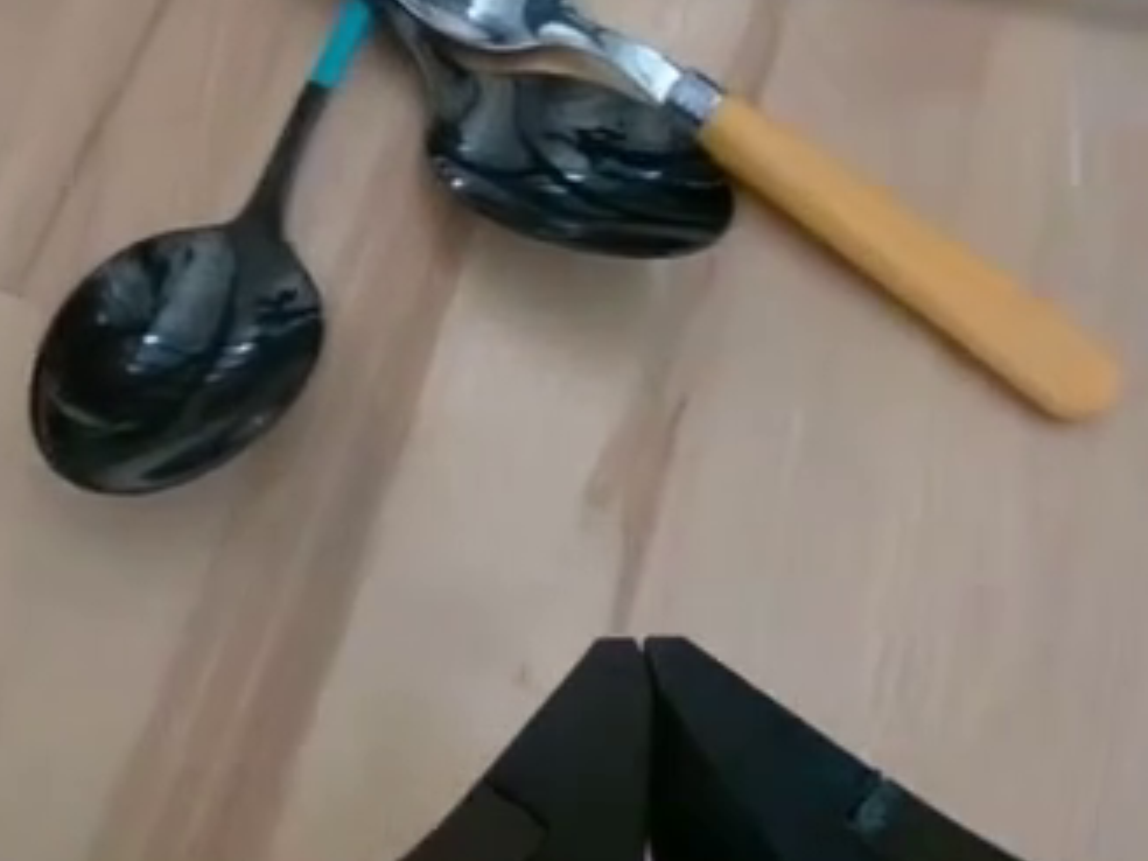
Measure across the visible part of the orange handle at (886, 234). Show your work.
Actual size ~ 9.6 cm
Endpoints: (720, 108), (1109, 405)
Size in pixels = sqrt((1109 - 720)**2 + (405 - 108)**2) = 489 px
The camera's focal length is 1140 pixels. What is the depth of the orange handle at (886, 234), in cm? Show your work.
Distance from the camera = focal length * actual size / size in pixels = 1140 * 9.6 / 489 = 22.4 cm
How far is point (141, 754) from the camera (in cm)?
18.0
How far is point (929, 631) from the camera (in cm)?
20.7
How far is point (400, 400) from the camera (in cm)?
20.4
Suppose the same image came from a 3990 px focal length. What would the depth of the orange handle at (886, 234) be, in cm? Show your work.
Distance from the camera = focal length * actual size / size in pixels = 3990 * 9.6 / 489 = 78.3 cm
